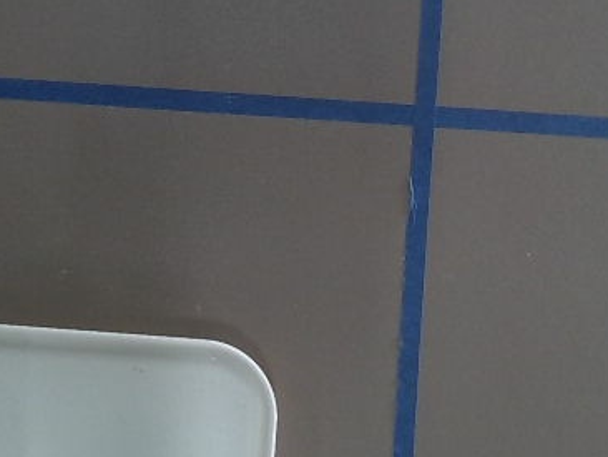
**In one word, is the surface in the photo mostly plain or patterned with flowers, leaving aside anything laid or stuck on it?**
Plain

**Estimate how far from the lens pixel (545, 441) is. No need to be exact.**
37 cm.

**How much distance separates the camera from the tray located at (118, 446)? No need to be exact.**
35 cm.

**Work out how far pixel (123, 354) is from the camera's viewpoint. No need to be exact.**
35 cm.

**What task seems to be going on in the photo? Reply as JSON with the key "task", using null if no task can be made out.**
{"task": null}

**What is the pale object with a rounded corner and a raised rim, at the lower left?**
It looks like a white plastic tray or shallow container, only partly in view.

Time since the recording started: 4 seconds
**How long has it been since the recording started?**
It has been 4 seconds since the recording started.

